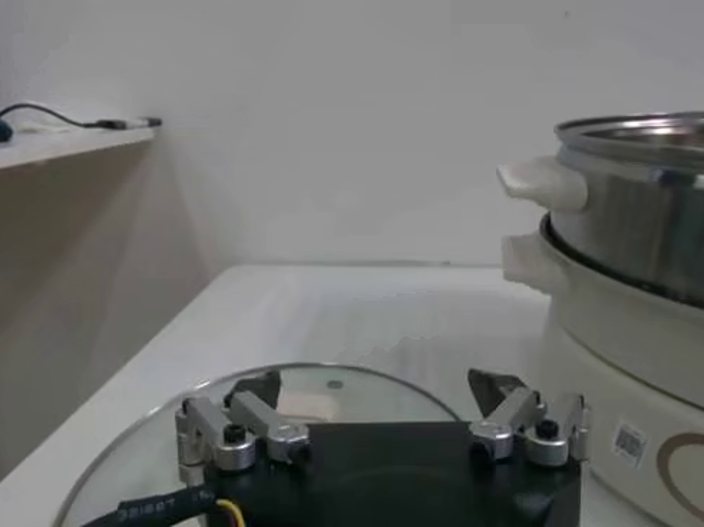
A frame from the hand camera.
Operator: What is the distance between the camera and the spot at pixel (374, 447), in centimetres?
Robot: Its depth is about 15.9 cm.
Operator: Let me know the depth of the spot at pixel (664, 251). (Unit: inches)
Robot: 9.2 in from the camera.
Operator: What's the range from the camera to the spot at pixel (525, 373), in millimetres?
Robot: That's 429 mm.
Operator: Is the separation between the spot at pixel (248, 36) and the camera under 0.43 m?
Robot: No
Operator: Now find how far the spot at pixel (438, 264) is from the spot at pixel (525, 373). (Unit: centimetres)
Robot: That's roughly 28.2 cm.
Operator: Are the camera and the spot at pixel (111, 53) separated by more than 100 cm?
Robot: No
